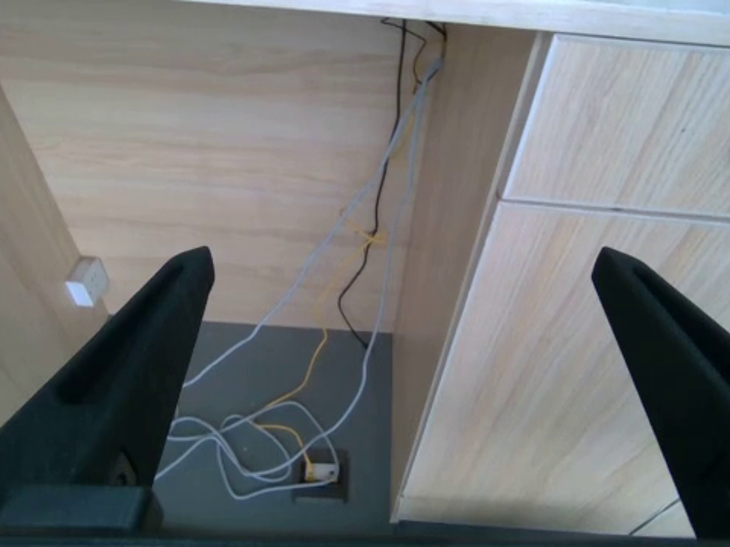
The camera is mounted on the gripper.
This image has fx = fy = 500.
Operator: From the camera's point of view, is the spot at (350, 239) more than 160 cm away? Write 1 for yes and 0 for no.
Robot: 0
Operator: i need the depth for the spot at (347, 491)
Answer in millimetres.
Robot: Looks like 1037 mm.
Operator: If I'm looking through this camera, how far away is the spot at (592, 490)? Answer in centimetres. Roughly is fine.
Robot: About 76 cm.
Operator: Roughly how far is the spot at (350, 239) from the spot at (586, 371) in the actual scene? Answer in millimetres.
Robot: roughly 632 mm
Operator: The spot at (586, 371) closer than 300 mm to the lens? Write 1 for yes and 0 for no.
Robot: 0
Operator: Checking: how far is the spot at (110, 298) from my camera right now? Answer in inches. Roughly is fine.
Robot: It's 50 in away.
